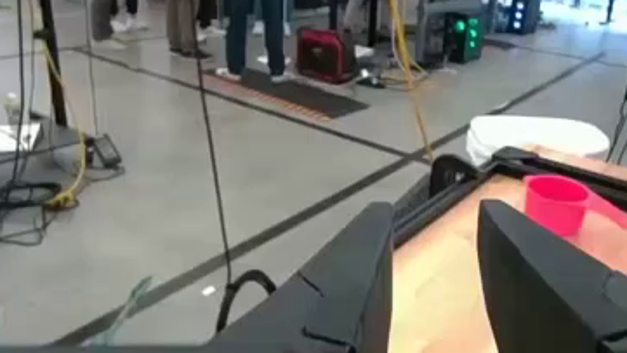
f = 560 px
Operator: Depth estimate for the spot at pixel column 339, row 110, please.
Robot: 3.965 metres.
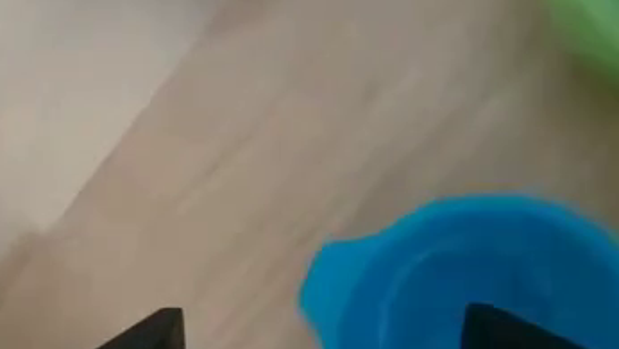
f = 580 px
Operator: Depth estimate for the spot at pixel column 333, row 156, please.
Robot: 0.152 metres.
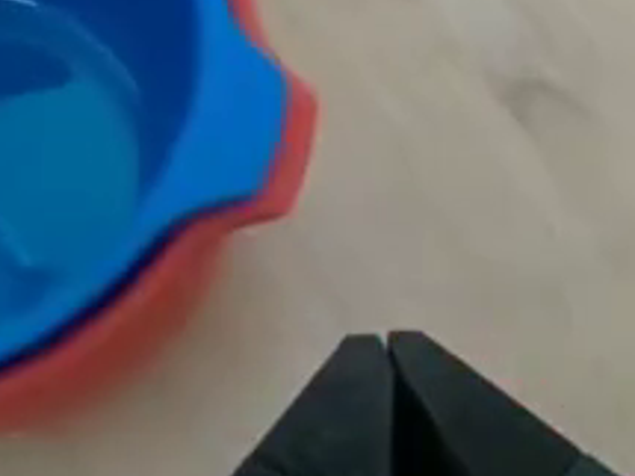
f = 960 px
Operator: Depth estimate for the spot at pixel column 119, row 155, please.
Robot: 0.145 metres.
